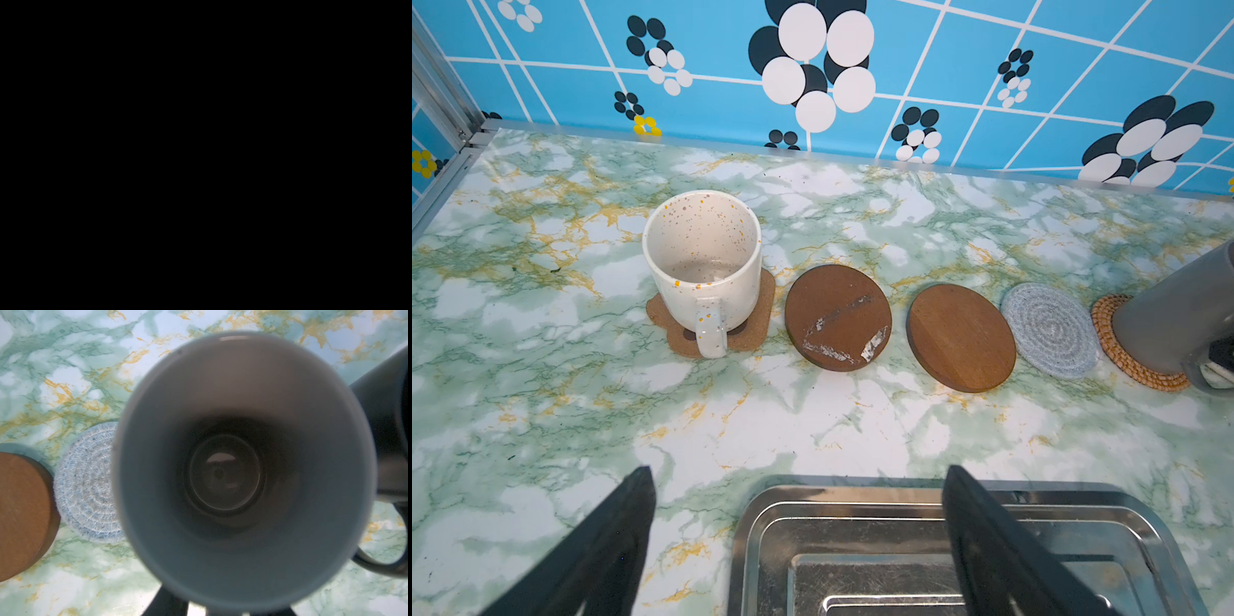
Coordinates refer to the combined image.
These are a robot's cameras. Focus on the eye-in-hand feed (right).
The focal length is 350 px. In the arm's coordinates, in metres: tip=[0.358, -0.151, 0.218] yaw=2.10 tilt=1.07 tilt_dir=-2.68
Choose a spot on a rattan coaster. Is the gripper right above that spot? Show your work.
Rattan coaster: at (1126, 362)
Going straight down, the gripper lands at: (762, 518)
Error right in the picture ≈ 0.372 m
Error up in the picture ≈ 0.125 m
Picture right, in the arm's axes = (cos(yaw), sin(yaw)) = (cos(2.10), sin(2.10)) = (-0.505, 0.863)
Picture up, in the arm's axes = (-sin(yaw), cos(yaw)) = (-0.863, -0.505)
Move = error right * picture right + error up * picture up = 0.372 * (-0.505, 0.863) + 0.125 * (-0.863, -0.505) = (-0.296, 0.258) m
Goal = tip + move = (0.358, -0.151) + (-0.296, 0.258) = (0.062, 0.107) m
Distance to move = sqrt((-0.296)^2 + 0.258^2) = 0.393 m
Lined up (within 0.02 m)? 0.393 >= 0.02, so no
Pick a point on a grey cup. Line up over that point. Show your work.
Grey cup: at (1179, 314)
Going straight down, the gripper lands at: (762, 518)
Error right in the picture ≈ 0.373 m
Error up in the picture ≈ 0.142 m
Picture right, in the arm's axes = (cos(yaw), sin(yaw)) = (cos(2.10), sin(2.10)) = (-0.505, 0.863)
Picture up, in the arm's axes = (-sin(yaw), cos(yaw)) = (-0.863, -0.505)
Move = error right * picture right + error up * picture up = 0.373 * (-0.505, 0.863) + 0.142 * (-0.863, -0.505) = (-0.311, 0.250) m
Goal = tip + move = (0.358, -0.151) + (-0.311, 0.250) = (0.047, 0.099) m
Distance to move = sqrt((-0.311)^2 + 0.250^2) = 0.399 m
Lined up before the move (within 0.02 m)? 0.399 >= 0.02, so no
